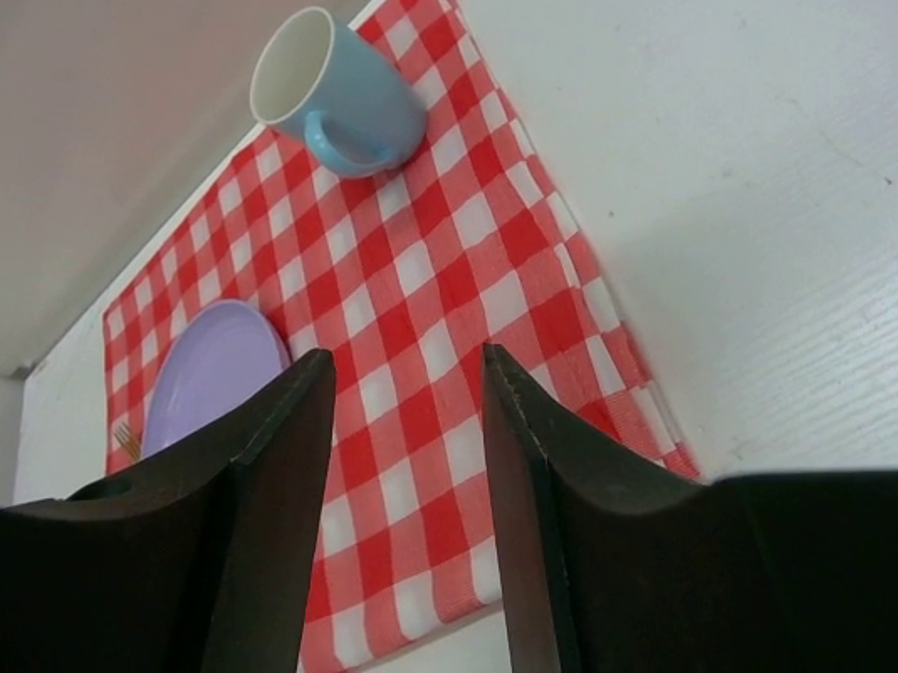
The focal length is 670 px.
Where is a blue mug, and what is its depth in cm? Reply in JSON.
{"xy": [323, 86], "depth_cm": 39.4}
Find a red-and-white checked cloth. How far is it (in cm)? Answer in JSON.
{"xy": [413, 266], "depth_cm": 43.7}
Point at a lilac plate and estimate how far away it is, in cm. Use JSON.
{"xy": [230, 353], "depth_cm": 54.5}
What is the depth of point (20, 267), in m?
0.771
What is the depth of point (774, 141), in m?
0.304
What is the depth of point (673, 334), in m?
0.310
